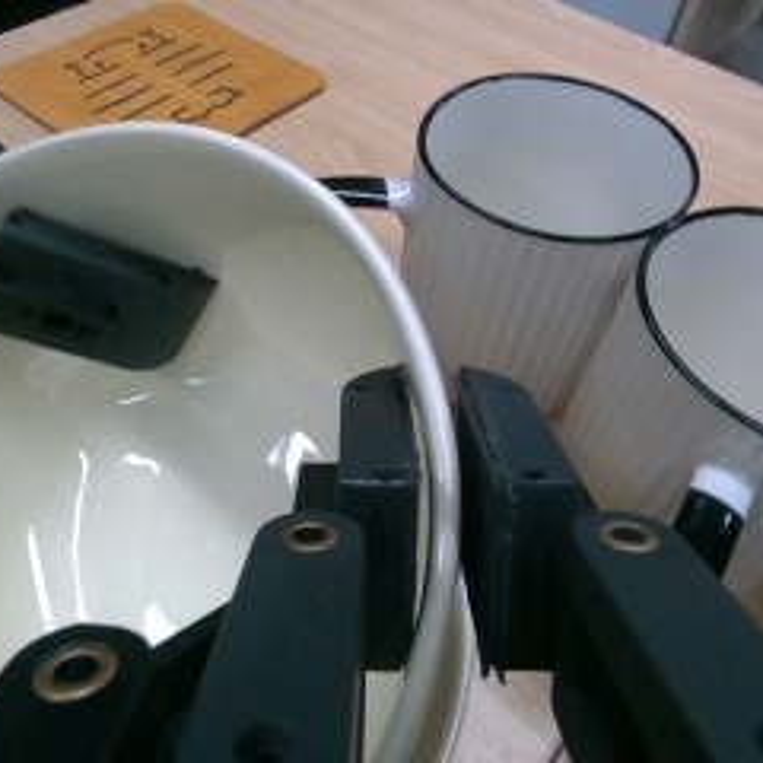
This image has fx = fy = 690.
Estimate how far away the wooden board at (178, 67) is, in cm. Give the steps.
Actual span ≈ 17.4 cm
Endpoints: (11, 64), (316, 70)
Span in the image = √((316 - 11)² + (70 - 64)²) = 305 px
Depth = focal length · actual span / span in the image = 690 · 17.4 / 305 = 39.4 cm
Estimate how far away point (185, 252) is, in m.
0.12
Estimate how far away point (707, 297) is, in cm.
21.3
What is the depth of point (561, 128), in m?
0.25
